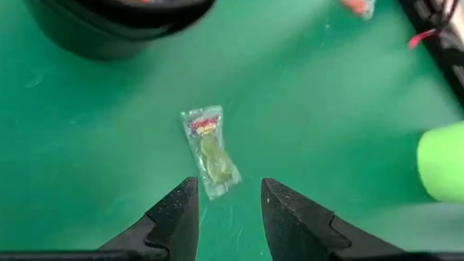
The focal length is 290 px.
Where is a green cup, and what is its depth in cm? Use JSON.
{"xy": [452, 145], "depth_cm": 38.0}
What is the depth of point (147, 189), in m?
0.24
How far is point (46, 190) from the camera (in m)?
0.21
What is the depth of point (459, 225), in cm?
45.2
